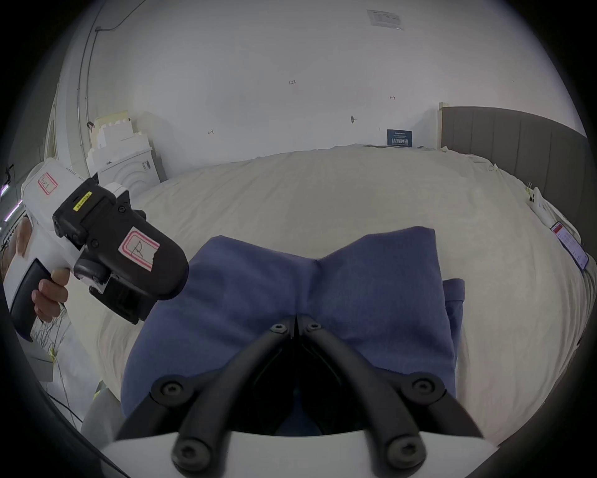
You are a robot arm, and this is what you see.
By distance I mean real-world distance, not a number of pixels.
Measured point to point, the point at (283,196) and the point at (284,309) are 254 millimetres apart.
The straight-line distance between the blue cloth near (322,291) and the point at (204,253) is 113 millimetres.
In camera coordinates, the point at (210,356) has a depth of 96 millimetres.
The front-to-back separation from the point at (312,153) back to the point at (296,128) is 229 millimetres.
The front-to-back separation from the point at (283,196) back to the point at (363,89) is 427 millimetres.
